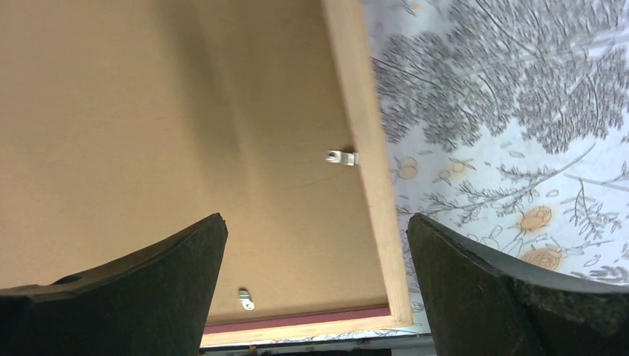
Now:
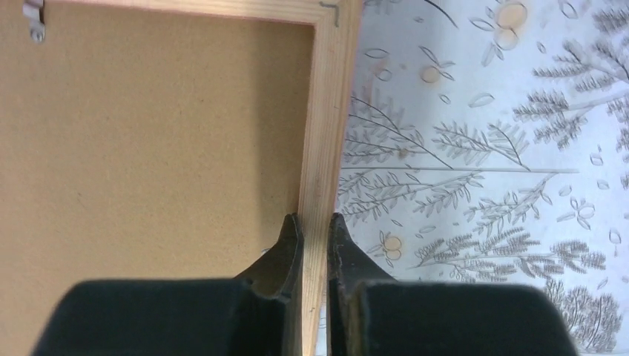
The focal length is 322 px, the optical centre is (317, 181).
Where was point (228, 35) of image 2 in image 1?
out of view
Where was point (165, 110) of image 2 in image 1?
out of view
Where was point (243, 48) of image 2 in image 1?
out of view
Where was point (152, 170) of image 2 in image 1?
out of view
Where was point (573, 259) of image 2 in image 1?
out of view
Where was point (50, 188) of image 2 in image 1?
out of view
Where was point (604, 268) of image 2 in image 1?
out of view
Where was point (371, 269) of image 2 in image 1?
on the gripper
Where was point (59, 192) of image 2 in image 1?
out of view
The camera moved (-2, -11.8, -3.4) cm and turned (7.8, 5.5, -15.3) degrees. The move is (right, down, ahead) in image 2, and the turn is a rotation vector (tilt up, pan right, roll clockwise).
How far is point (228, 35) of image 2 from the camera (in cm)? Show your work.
In image 1: out of view, so can't triangulate
Estimated depth ≈ 14.1 cm
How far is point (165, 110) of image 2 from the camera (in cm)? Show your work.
In image 1: out of view, so can't triangulate
Estimated depth ≈ 15.4 cm
